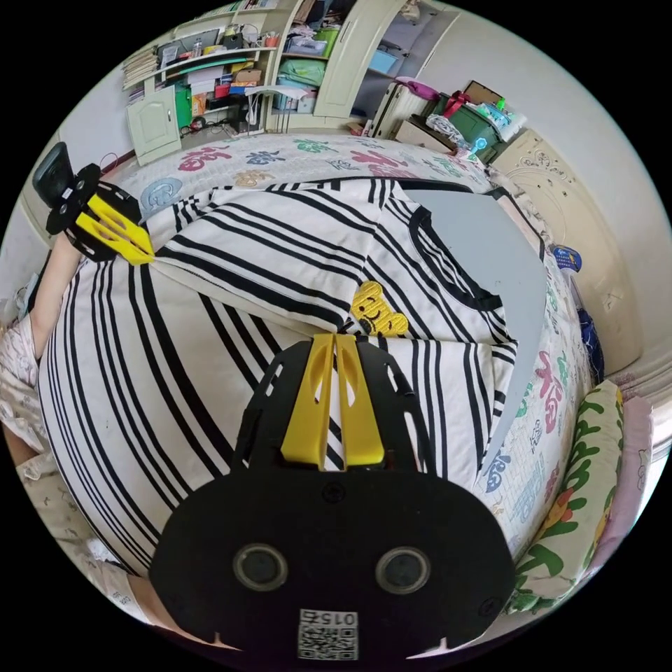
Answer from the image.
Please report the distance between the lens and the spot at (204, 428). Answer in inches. 7.4 inches.
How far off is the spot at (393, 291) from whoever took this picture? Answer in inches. Around 11.7 inches.
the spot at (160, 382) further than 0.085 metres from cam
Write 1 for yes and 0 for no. 1
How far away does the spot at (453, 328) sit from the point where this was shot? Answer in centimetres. The depth is 31.1 centimetres.
